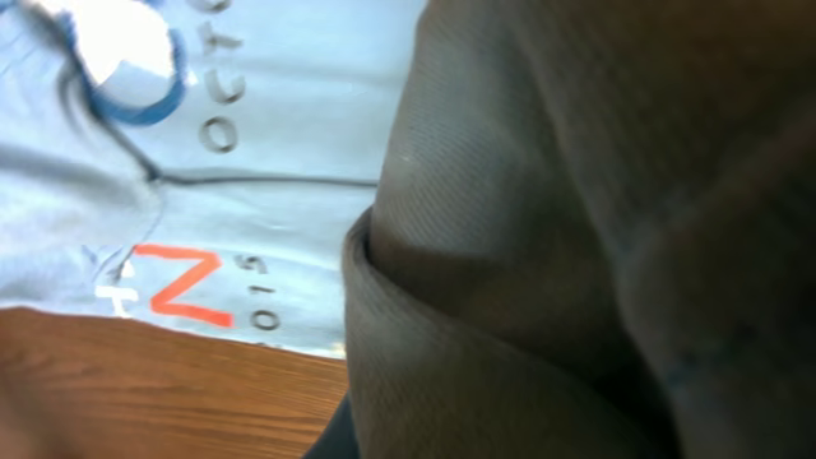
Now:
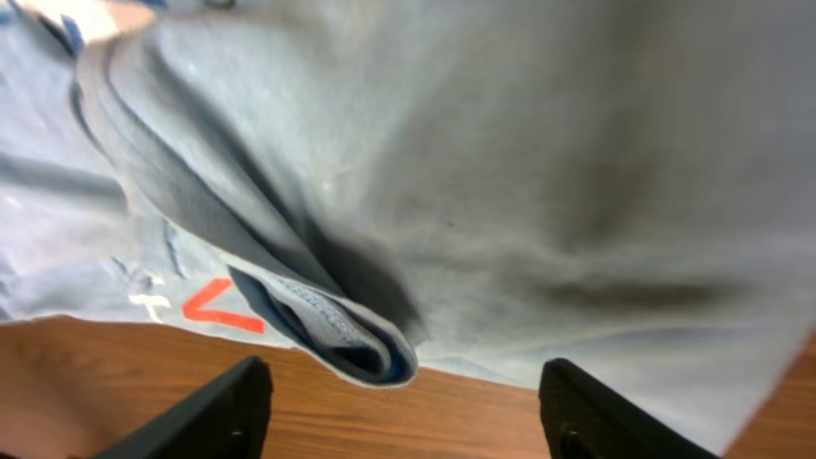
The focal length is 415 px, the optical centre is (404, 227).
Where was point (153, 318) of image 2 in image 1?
[118, 311]
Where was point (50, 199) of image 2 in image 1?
[24, 183]
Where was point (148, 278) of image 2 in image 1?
[118, 269]
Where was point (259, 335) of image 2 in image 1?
[226, 330]
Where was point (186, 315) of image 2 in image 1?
[154, 309]
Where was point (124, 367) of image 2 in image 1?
[81, 366]
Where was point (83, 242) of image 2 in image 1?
[54, 229]
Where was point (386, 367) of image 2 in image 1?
hidden
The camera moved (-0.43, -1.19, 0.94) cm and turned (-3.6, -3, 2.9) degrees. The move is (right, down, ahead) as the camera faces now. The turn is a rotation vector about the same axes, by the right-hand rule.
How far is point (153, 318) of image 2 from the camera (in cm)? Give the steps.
Same point in image 1: (118, 311)
Lens distortion: small
Corrected for the turn = (118, 311) rotated by (3.6, 3, -2.9) degrees = (156, 295)
Shift in y = 295 − 318 = -23 px
Pixels from centre = 295 − 227 = 68 px
Depth = (focal length × move down − pixels from centre × move ahead) ÷ shift = (415 × (-1.19) − 68 × 0.94) ÷ (-23) = (-493.85 − 63.92) ÷ (-23) = -557.77 ÷ (-23) = 24.3 cm
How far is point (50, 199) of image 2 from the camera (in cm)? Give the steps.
Same point in image 1: (24, 183)
Lens distortion: small
Corrected for the turn = (24, 183) rotated by (3.6, 3, -2.9) degrees = (57, 177)
Shift in y = 177 − 199 = -22 px
Pixels from centre = 177 − 227 = -50 px
Depth = (focal length × move down − pixels from centre × move ahead) ÷ shift = (415 × (-1.19) − (-50) × 0.94) ÷ (-22) = (-493.85 − (-47)) ÷ (-22) = -446.85 ÷ (-22) = 20.3 cm
